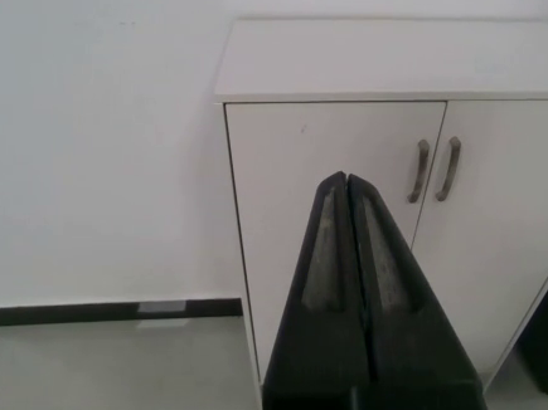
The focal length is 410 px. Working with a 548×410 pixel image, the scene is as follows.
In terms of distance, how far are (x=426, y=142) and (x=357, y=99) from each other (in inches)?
3.68

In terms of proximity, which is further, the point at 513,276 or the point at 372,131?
the point at 513,276

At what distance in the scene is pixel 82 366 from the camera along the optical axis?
3.053ft

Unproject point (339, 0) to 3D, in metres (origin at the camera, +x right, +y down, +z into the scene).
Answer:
(0.091, -0.281, 0.555)

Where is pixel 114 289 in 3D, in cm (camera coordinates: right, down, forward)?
(-35.4, 19.1, 95.6)

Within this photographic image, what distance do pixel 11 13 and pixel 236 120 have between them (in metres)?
0.387

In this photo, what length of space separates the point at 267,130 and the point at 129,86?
320 mm

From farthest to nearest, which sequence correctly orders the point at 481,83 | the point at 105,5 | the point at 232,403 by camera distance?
1. the point at 232,403
2. the point at 105,5
3. the point at 481,83

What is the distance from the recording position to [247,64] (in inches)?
17.77

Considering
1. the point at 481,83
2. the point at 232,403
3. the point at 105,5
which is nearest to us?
the point at 481,83

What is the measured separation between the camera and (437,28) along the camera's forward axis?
54.1 cm

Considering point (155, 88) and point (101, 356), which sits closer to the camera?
point (155, 88)

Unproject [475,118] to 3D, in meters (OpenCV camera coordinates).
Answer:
(0.212, -0.091, 0.411)

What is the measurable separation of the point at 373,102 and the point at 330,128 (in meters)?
0.051

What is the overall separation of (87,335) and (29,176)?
0.423m

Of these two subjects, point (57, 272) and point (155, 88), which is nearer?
point (155, 88)

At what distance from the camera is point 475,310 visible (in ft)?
2.083

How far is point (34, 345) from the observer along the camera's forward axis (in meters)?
0.974

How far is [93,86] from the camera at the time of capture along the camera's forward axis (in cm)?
64.1

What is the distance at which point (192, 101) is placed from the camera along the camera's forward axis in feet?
2.149

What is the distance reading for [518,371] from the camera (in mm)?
858

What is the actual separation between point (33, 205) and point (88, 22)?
37.8cm

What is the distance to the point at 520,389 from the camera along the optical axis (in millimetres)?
829
